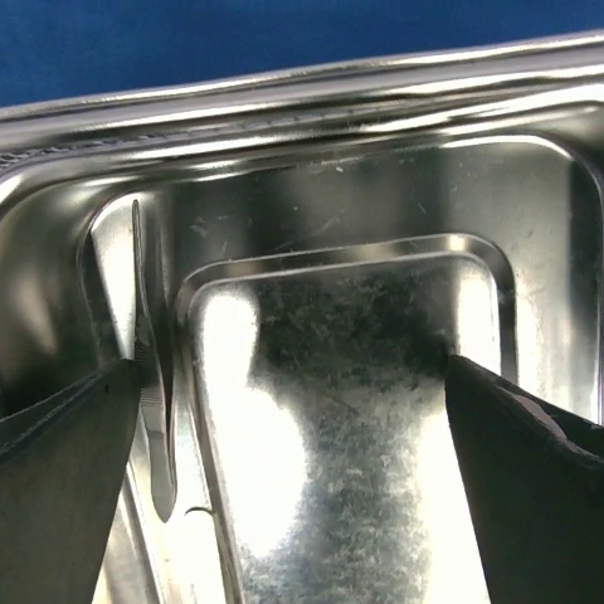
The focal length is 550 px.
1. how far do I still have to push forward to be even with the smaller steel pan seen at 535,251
I'd say 1.9 cm.
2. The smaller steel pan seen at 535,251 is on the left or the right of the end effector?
Right for the smaller steel pan seen at 535,251.
